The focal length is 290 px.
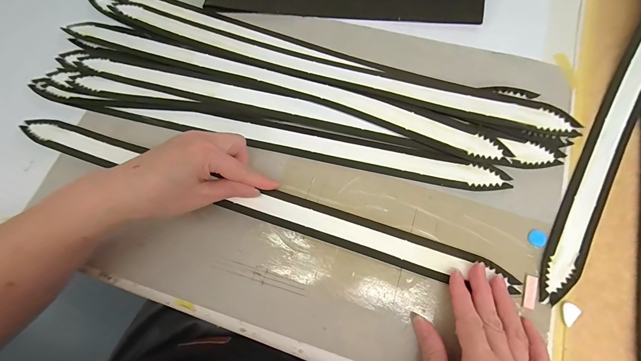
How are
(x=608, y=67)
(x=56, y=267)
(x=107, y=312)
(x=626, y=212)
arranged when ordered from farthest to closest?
(x=107, y=312), (x=608, y=67), (x=626, y=212), (x=56, y=267)

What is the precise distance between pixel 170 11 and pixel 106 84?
0.134 m

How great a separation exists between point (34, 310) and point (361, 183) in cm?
32.5

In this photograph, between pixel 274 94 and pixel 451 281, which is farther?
pixel 274 94

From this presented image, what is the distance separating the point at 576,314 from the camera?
10.57 inches

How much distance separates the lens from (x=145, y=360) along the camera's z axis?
1.286ft

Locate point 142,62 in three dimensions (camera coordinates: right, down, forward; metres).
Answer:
(-0.227, -0.150, 0.375)

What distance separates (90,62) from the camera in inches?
14.43

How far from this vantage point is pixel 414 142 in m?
0.318

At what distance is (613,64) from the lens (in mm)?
339

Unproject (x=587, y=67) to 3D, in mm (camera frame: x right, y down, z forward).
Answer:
(313, -133, 346)

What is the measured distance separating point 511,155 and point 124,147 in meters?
0.432

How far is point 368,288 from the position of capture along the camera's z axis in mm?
286

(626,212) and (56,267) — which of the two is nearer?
(56,267)

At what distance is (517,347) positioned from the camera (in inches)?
9.49

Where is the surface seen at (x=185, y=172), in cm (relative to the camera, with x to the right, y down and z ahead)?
(-11.3, -0.6, 24.5)

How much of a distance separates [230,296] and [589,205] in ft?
1.222

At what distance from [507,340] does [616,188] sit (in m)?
0.200

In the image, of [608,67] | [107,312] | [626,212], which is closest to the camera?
[626,212]

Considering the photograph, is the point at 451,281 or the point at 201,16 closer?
the point at 451,281

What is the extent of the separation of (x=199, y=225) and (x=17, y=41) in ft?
2.122

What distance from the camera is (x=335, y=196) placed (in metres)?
0.313

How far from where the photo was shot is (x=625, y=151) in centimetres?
31.1
